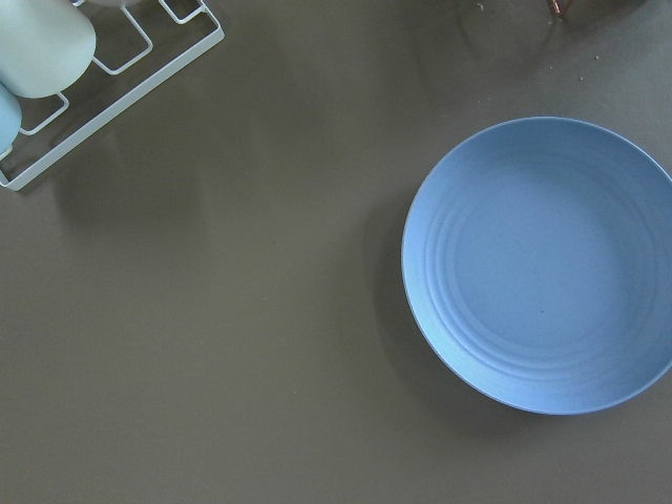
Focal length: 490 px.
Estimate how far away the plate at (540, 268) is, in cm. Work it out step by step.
True size ≈ 22.4 cm
Opposite edges: (536, 117), (536, 412)
Apparent size = 412 - 117 = 295 px
Depth = focal length * true size / apparent size = 490 * 22.4 / 295 = 37.2 cm
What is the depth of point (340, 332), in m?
0.391
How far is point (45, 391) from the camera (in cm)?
39.2
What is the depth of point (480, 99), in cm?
41.4
